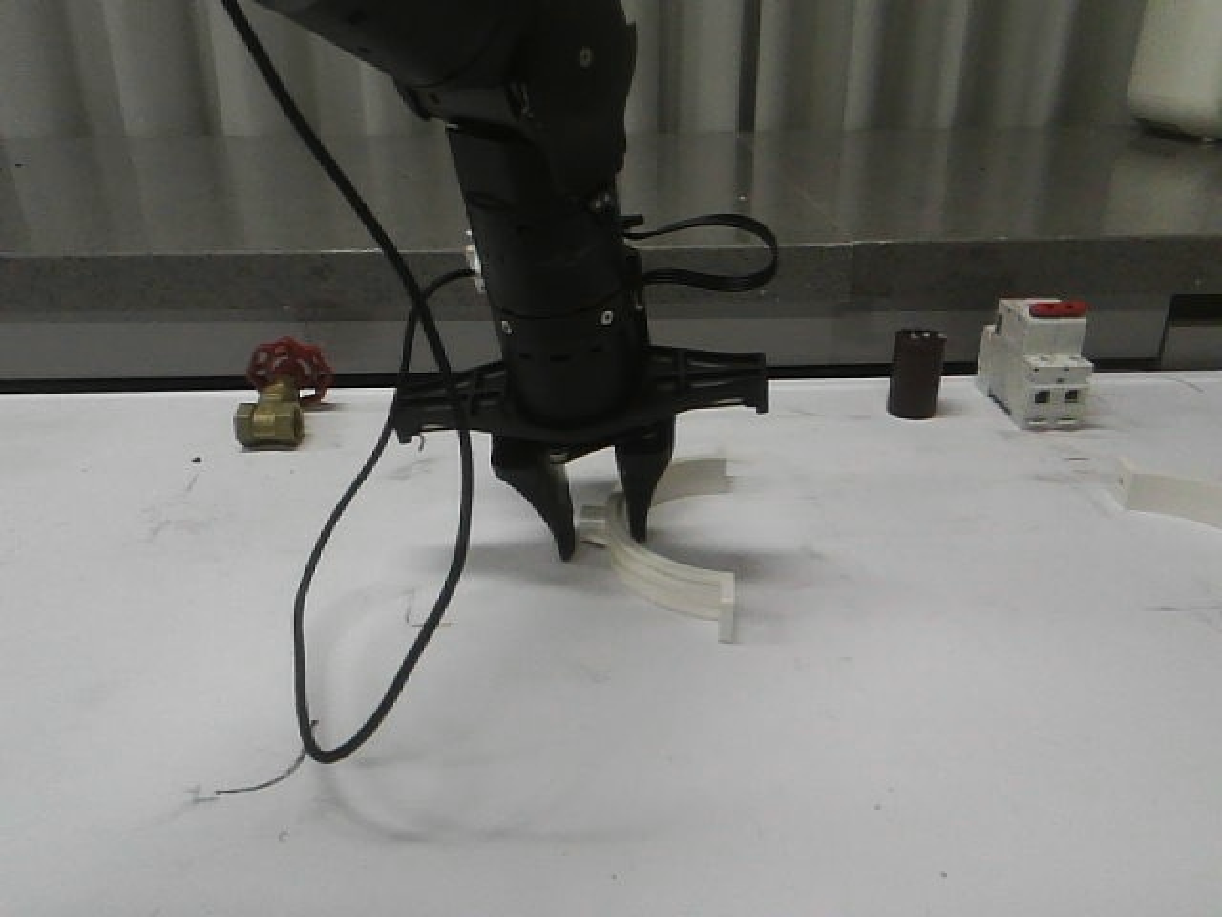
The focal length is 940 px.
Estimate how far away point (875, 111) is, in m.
1.244
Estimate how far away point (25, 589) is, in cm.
43.2
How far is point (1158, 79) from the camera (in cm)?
104.1
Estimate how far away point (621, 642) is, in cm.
39.1
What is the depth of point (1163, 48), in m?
1.032
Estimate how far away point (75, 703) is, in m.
0.359
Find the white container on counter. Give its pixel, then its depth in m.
(1175, 83), 1.015 m
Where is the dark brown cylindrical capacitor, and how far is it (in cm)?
(919, 354), 57.4 cm
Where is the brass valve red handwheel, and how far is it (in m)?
(293, 373), 0.599 m
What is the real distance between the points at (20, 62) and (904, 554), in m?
1.281
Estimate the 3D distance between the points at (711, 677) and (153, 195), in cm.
117.5
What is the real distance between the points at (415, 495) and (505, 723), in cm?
19.6
